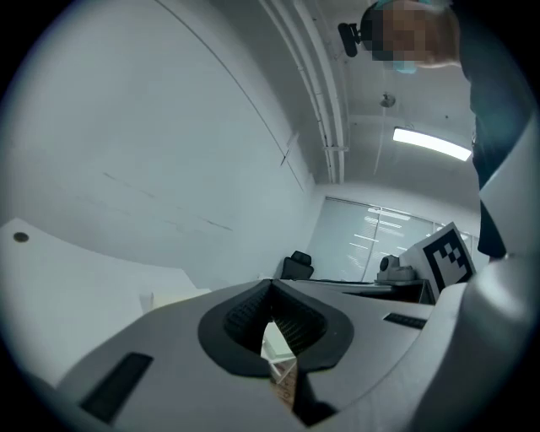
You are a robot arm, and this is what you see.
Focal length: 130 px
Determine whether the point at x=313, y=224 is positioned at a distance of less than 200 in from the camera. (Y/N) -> Y
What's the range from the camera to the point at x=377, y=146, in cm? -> 180.5 cm
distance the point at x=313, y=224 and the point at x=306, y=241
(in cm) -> 34.6 cm
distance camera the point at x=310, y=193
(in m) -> 2.390 m
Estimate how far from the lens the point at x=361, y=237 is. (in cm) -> 182.3 cm
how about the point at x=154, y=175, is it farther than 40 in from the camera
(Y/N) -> N
